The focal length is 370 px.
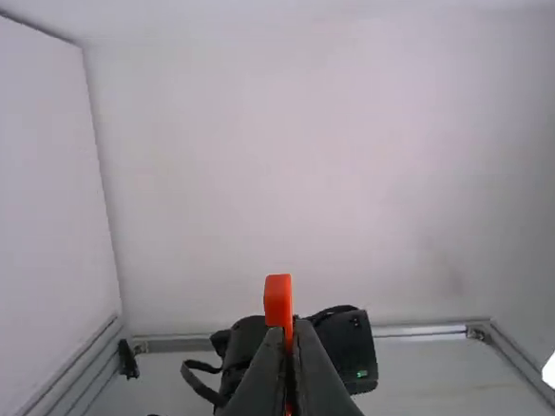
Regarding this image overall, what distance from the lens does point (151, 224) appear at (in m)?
0.983

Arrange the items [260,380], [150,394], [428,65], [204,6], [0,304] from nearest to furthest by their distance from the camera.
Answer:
[260,380] → [0,304] → [204,6] → [428,65] → [150,394]

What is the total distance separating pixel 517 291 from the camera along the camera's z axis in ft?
3.190

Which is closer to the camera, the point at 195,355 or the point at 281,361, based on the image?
the point at 281,361

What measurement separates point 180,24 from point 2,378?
742 mm

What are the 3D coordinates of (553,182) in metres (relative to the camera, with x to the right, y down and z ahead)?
(0.698, -0.064, 0.908)

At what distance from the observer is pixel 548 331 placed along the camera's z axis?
3.257 feet

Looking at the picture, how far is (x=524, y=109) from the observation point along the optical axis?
2.872 ft

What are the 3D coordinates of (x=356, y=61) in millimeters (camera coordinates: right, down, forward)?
(188, -349, 873)

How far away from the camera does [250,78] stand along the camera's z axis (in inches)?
35.21

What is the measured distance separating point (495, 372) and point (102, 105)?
1180 millimetres

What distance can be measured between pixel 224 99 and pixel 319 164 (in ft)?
0.928

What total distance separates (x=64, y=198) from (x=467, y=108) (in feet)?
3.104

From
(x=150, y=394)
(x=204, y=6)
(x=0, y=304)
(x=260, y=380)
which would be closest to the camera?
(x=260, y=380)

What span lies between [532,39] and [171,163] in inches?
36.06

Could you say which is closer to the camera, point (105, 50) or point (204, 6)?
point (204, 6)

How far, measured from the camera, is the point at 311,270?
985 mm

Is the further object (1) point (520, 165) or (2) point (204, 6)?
(1) point (520, 165)

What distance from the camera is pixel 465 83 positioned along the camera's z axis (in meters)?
0.870

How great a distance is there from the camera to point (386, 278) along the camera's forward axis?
981 millimetres

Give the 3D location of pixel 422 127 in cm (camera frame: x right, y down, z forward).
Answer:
(35.5, -19.7, 89.7)

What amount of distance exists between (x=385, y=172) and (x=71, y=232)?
743 millimetres

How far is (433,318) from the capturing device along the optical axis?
99.9 centimetres
